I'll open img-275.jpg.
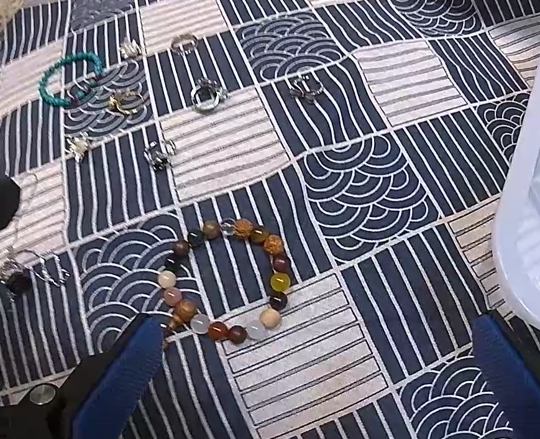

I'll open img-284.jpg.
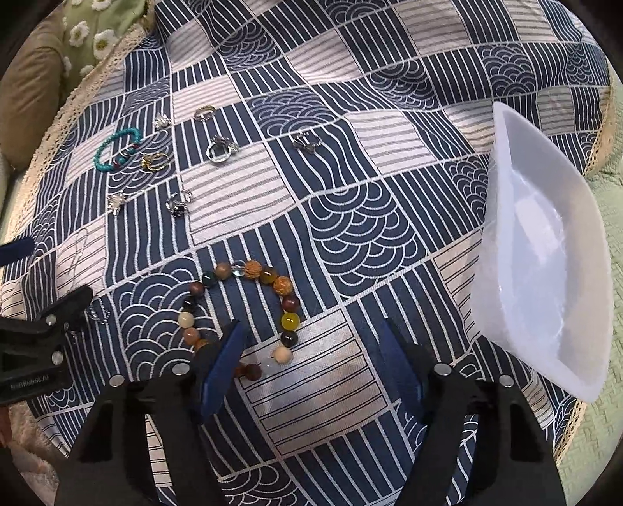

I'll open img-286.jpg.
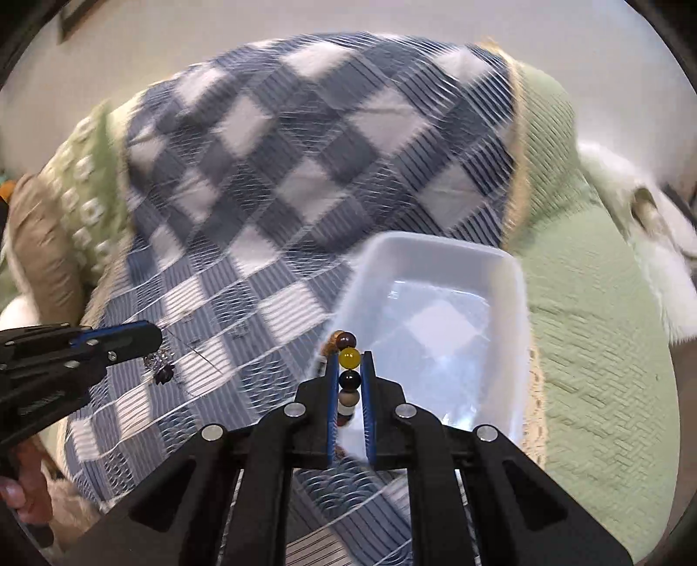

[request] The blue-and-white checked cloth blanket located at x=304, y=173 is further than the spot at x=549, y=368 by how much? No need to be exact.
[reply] Around 11 cm
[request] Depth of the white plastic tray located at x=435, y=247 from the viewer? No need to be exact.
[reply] Around 34 cm
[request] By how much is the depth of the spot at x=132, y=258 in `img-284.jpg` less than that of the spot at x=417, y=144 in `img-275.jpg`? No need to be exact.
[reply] 10 cm
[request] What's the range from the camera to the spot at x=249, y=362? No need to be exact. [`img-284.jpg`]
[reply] Around 12 cm
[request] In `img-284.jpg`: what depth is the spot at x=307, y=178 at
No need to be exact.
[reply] Around 17 cm
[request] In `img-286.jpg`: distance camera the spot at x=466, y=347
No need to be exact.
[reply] Around 31 cm
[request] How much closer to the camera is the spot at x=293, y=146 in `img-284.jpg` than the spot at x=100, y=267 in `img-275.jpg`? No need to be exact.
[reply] 4 cm
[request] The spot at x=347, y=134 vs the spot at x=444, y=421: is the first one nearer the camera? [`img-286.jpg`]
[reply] No
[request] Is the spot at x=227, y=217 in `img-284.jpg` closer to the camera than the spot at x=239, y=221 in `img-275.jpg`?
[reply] Yes
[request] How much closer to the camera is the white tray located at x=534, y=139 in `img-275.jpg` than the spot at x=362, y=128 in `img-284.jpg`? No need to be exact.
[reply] 3 cm
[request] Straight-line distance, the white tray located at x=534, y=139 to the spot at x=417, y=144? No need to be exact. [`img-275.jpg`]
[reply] Around 9 cm
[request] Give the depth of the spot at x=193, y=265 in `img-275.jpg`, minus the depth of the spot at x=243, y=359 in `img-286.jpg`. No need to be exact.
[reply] -11 cm
